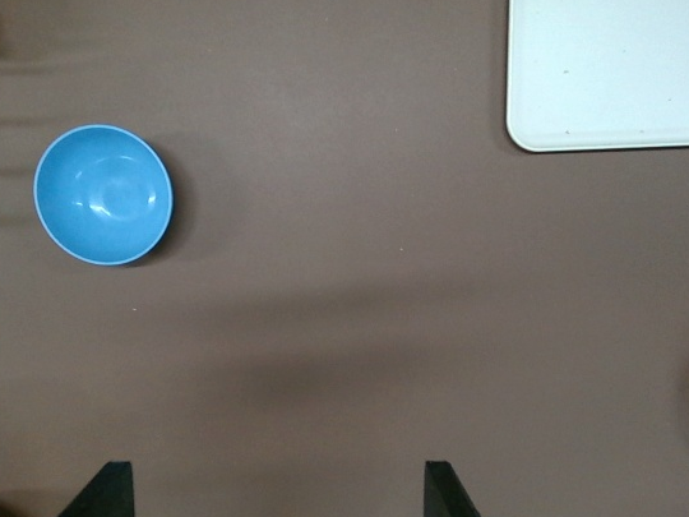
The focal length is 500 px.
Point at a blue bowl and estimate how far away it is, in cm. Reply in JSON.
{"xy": [105, 199], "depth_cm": 51.6}
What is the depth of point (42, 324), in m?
0.55
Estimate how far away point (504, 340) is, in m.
0.55
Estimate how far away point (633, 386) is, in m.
0.56
